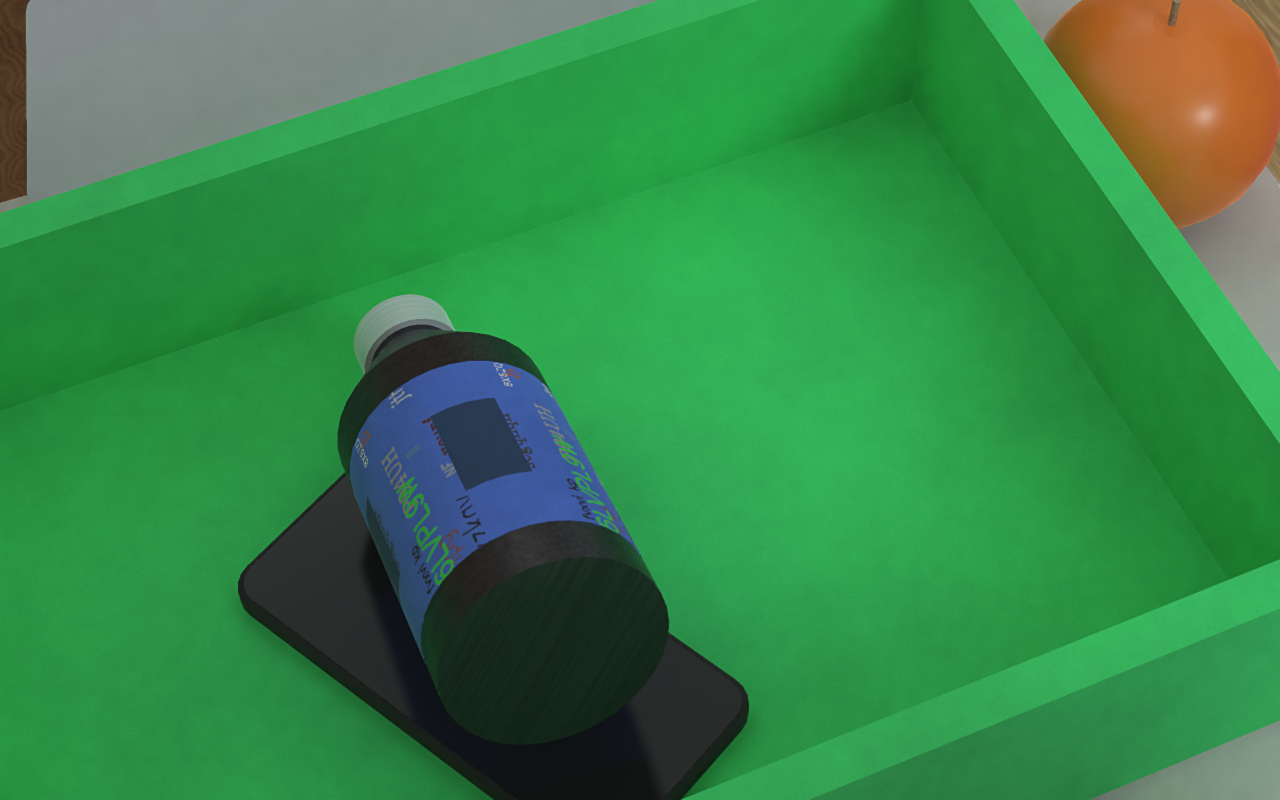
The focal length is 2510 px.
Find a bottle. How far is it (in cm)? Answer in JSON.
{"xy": [495, 530], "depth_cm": 63.4}
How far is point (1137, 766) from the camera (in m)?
0.689
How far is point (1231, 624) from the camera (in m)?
0.639
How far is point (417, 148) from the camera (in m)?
0.753
